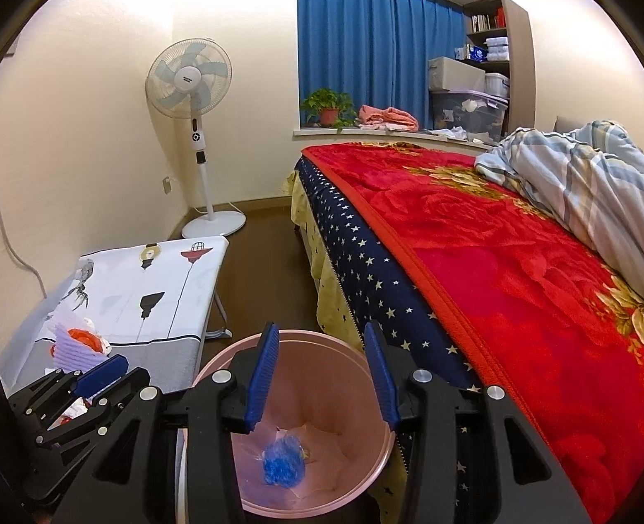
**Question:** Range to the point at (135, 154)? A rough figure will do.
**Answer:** ~816 mm

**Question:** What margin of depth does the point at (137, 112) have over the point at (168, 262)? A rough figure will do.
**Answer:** ~278 mm

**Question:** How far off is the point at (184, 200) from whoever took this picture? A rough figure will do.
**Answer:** ~1424 mm

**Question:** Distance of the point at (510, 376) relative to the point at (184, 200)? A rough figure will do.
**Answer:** ~1710 mm

